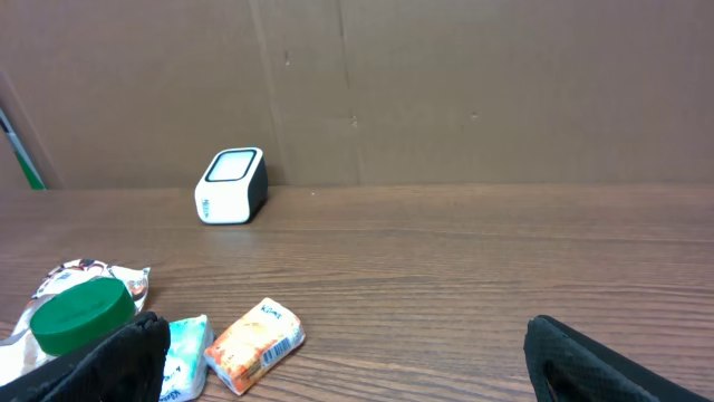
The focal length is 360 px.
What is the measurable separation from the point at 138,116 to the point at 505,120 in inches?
27.30

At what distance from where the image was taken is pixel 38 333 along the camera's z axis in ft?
0.865

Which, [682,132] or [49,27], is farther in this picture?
[49,27]

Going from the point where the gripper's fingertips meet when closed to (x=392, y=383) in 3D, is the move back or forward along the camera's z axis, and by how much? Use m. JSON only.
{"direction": "forward", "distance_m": 0.192}

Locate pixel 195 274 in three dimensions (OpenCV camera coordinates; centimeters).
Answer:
(-20.1, 9.5, 46.0)

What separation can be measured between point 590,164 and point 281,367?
0.525 meters

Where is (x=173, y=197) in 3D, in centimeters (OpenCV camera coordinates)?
(-35.6, -0.5, 71.3)

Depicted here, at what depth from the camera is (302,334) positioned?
327 mm

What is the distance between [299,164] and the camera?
2.210 feet

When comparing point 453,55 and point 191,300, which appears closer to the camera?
point 191,300

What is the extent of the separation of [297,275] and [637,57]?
527 mm

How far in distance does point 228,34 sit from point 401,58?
29.3 centimetres

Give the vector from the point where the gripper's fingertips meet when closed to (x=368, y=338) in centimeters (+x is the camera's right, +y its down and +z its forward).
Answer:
(1.4, 9.3, 23.6)

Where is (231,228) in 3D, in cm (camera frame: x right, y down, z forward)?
(-19.0, 4.5, 56.1)

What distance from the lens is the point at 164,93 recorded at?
0.688 m

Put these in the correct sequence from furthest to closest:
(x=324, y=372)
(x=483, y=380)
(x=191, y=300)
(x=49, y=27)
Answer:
(x=49, y=27), (x=191, y=300), (x=324, y=372), (x=483, y=380)

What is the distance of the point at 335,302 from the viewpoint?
38.0cm

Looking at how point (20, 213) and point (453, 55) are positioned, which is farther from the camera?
point (20, 213)

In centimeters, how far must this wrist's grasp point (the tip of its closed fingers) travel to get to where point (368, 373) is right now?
23.0

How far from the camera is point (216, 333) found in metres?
0.360

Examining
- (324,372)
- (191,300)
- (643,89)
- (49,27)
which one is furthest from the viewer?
(49,27)

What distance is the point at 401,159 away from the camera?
24.37 inches

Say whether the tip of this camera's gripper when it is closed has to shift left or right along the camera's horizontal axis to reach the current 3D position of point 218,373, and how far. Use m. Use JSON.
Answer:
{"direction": "left", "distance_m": 0.111}

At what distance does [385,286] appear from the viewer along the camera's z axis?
0.393 metres

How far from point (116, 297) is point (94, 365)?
26.9cm

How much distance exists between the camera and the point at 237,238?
1.738 feet

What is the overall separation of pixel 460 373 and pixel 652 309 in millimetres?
189
